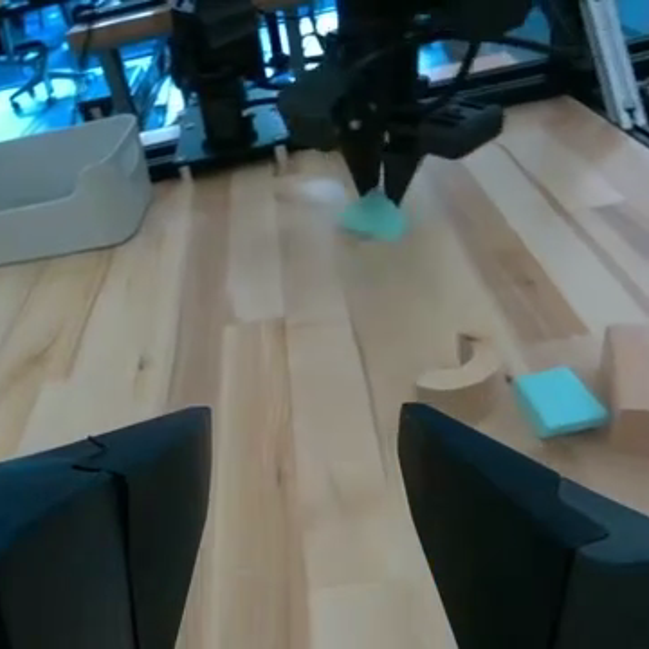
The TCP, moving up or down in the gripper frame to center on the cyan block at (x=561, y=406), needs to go 0.08 m down.
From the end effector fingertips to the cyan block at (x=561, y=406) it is 0.23 m.
